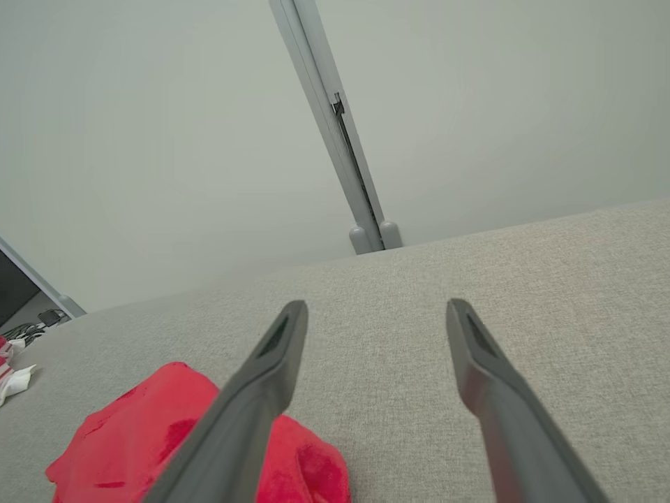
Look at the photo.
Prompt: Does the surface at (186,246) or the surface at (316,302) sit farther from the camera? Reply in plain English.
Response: The surface at (186,246) is the farther one.

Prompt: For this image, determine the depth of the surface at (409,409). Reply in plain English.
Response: It's 21.9 cm away.

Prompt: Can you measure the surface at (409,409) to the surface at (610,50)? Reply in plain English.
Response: About 61.3 cm apart.

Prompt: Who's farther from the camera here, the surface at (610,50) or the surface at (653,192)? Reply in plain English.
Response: That's the surface at (653,192).

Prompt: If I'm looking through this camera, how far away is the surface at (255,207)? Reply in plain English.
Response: The camera is 78.3 cm from the surface at (255,207).

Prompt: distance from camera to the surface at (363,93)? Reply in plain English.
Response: That's 60.9 cm.

